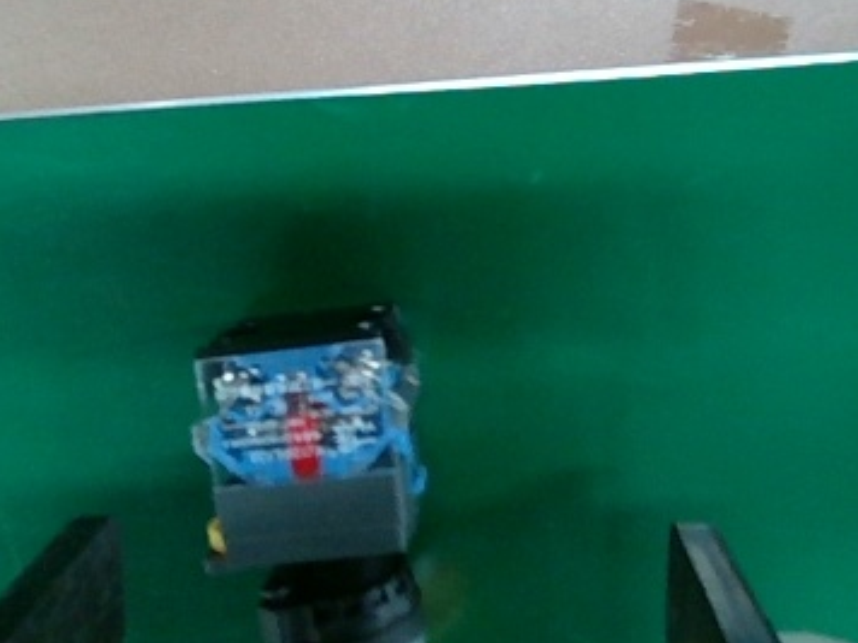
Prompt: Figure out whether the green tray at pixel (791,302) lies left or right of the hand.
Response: Right

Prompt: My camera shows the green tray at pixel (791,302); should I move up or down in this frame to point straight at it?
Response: Up

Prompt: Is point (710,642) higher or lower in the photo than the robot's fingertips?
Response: Lower

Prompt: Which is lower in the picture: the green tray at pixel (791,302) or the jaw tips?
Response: The jaw tips

